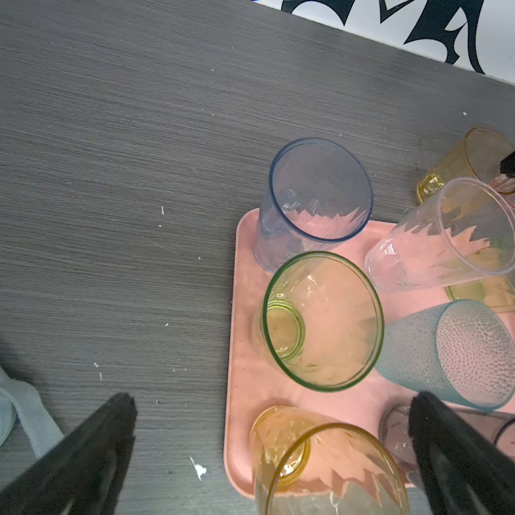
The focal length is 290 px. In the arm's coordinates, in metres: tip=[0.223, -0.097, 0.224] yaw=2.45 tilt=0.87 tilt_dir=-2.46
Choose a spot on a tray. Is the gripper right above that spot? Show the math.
Tray: at (261, 387)
Where the gripper would land: (218, 383)
Offset right in the picture ≈ 0.043 m
Offset up in the picture ≈ -0.003 m
Picture right, in the arm's axes = (cos(yaw), sin(yaw)) = (cos(2.45), sin(2.45)) = (-0.770, 0.638)
Picture up, in the arm's axes = (-sin(yaw), cos(yaw)) = (-0.638, -0.770)
Move = offset right × picture right + offset up × picture up = 0.043 × (-0.770, 0.638) + (-0.003) × (-0.638, -0.770) = (-0.031, 0.030) m
New position = tip + move = (0.223, -0.097) + (-0.031, 0.030) = (0.192, -0.067) m
Distance to move = √((-0.031)² + 0.030²) = 0.043 m
Lined up (within 0.02 m)? 0.043 ≥ 0.02, so no
